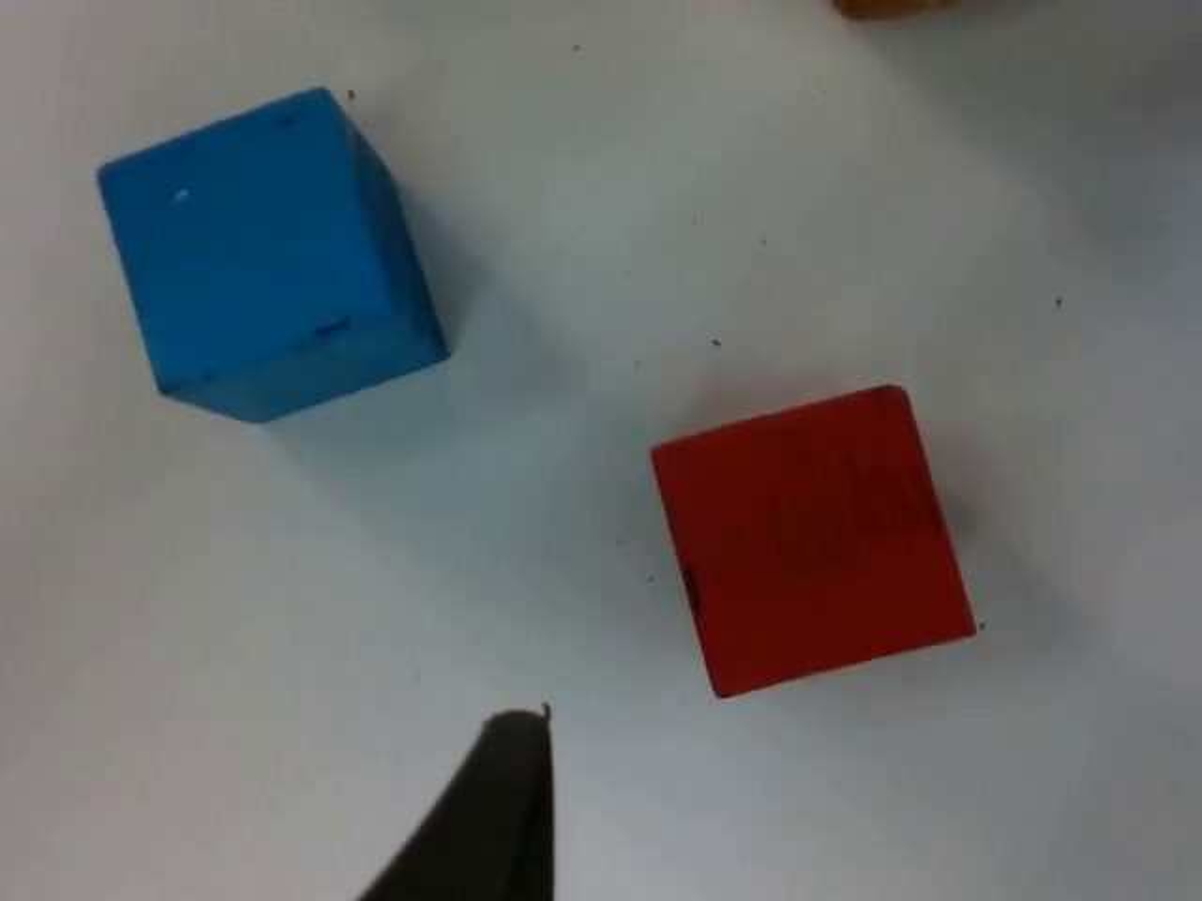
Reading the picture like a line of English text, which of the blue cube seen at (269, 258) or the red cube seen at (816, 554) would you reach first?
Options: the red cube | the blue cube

the blue cube

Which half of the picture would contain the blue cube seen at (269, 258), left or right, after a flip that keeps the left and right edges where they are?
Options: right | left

left

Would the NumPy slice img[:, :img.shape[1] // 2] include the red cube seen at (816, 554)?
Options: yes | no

no

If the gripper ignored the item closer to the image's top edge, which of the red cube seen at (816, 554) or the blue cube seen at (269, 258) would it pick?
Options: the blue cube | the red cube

the red cube

